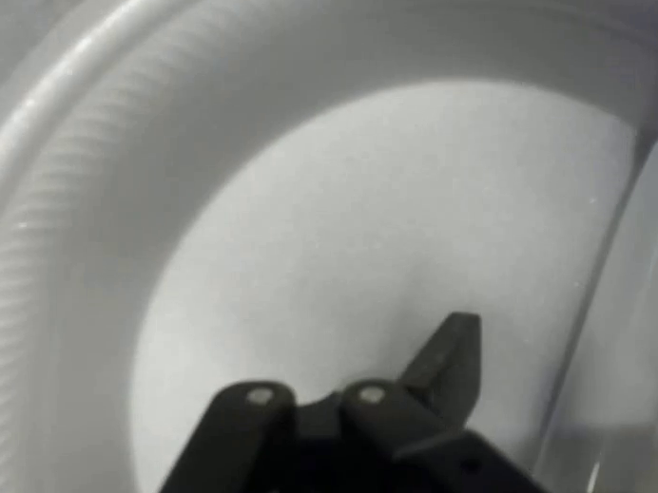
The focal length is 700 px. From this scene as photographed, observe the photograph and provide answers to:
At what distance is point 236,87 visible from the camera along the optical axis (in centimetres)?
15.2

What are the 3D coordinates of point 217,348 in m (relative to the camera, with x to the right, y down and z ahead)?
(-0.024, 0.023, 0.162)

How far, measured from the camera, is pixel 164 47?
0.146 meters

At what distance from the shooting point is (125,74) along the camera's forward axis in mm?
147

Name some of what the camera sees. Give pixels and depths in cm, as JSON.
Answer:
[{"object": "white plate", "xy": [333, 221], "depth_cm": 15.9}, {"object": "marker", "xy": [654, 259], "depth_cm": 14.2}]

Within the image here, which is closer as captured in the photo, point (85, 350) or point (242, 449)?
point (242, 449)

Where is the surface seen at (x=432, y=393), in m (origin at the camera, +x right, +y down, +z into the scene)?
(0.019, 0.027, 0.126)

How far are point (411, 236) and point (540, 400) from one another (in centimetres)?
5.0

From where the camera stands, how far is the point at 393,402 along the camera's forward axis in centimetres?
11.9

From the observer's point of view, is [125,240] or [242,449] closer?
[242,449]

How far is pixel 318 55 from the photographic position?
0.151 metres

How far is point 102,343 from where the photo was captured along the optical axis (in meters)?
0.160

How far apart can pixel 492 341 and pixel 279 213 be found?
57 mm

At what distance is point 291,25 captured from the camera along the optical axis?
0.148 m

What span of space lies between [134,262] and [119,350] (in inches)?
0.77

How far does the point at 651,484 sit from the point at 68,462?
0.442 ft

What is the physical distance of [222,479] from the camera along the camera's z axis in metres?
0.102
